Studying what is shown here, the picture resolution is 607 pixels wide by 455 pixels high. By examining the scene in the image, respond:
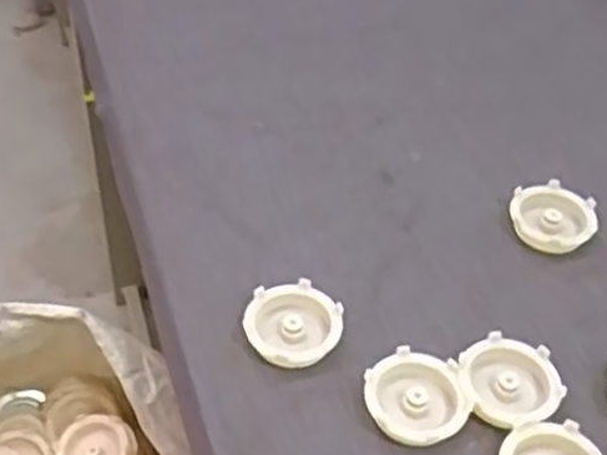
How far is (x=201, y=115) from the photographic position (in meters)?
0.685

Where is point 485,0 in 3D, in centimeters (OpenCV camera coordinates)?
(17.0, -21.2, 80.0)

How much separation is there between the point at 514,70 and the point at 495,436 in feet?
1.152

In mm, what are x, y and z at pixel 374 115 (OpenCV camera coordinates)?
(57, -91, 691)

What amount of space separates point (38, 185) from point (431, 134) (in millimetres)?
1132

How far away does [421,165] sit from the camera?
2.153 feet

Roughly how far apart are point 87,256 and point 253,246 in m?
1.006

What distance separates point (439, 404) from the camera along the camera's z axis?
0.493 metres

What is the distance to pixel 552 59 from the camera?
734 mm

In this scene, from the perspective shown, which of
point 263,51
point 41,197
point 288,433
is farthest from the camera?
point 41,197

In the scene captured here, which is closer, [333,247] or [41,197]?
[333,247]

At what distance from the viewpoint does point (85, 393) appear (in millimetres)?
715

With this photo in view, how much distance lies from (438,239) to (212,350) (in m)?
0.182

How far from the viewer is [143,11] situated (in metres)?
0.803

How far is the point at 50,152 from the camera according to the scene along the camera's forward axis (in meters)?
1.674

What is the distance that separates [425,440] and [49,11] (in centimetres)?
183.4

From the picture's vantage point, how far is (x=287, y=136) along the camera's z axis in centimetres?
67.6

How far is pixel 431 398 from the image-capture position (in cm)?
48.9

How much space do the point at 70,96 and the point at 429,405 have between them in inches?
58.62

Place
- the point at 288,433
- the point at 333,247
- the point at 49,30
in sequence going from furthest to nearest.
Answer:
the point at 49,30 → the point at 333,247 → the point at 288,433

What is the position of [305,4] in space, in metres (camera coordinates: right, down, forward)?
(0.002, -0.210, 0.801)

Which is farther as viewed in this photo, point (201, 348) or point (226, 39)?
point (226, 39)

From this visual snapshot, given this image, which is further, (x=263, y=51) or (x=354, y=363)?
(x=263, y=51)
